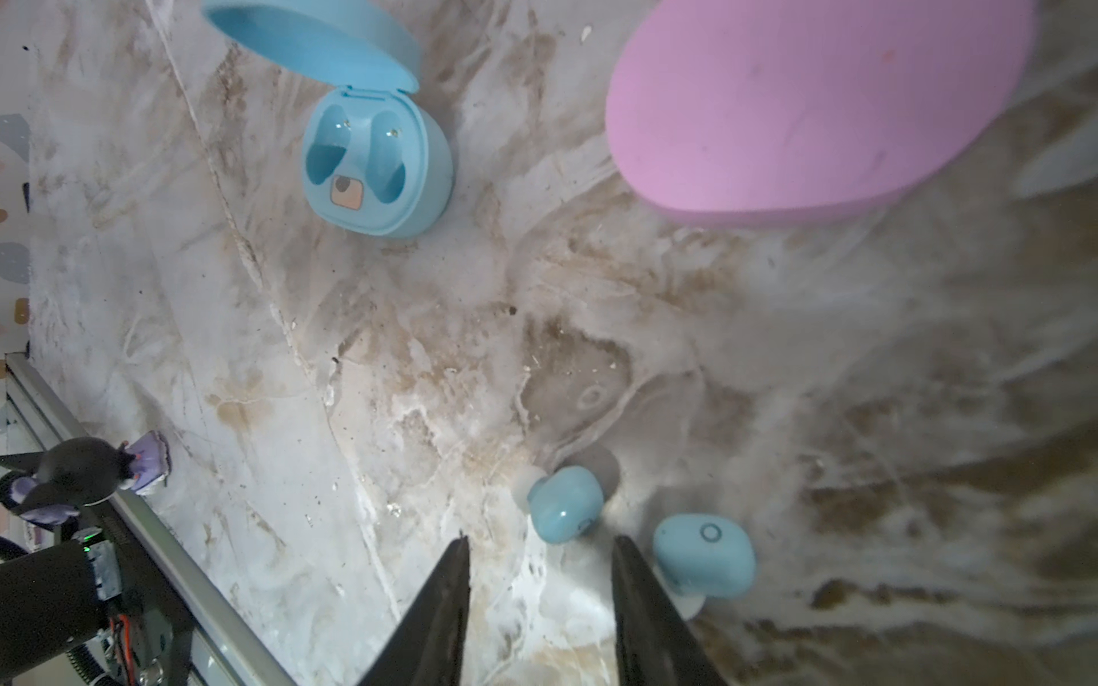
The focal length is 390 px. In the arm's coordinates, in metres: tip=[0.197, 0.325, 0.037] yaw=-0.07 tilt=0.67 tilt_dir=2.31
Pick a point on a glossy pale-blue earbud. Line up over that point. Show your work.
Glossy pale-blue earbud: at (566, 498)
Where the gripper would land: (549, 544)
Gap right in the image: about 0.004 m
Gap up in the image: about 0.011 m
Image right, in the arm's axes = (cos(yaw), sin(yaw)) = (cos(-0.07), sin(-0.07)) = (0.998, -0.070)
Image up, in the arm's axes = (-sin(yaw), cos(yaw)) = (0.070, 0.998)
Move = gap right * image right + gap up * image up = 0.004 * (0.998, -0.070) + 0.011 * (0.070, 0.998) = (0.005, 0.011) m
New position = tip + move = (0.197, 0.325) + (0.005, 0.011) = (0.202, 0.336) m
Distance to move = sqrt(0.005^2 + 0.011^2) = 0.012 m
Lined up to begin with (within 0.02 m)? 0.012 < 0.02, so yes
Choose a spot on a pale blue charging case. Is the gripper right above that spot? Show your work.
Pale blue charging case: at (375, 151)
Where the gripper would land: (549, 544)
Gap right in the image: about -0.056 m
Gap up in the image: about 0.103 m
Image right, in the arm's axes = (cos(yaw), sin(yaw)) = (cos(-0.07), sin(-0.07)) = (0.998, -0.070)
Image up, in the arm's axes = (-sin(yaw), cos(yaw)) = (0.070, 0.998)
Move = gap right * image right + gap up * image up = -0.056 * (0.998, -0.070) + 0.103 * (0.070, 0.998) = (-0.049, 0.107) m
New position = tip + move = (0.197, 0.325) + (-0.049, 0.107) = (0.148, 0.432) m
Distance to move = sqrt((-0.049)^2 + 0.107^2) = 0.118 m
Lined up (within 0.02 m)? 0.118 >= 0.02, so no
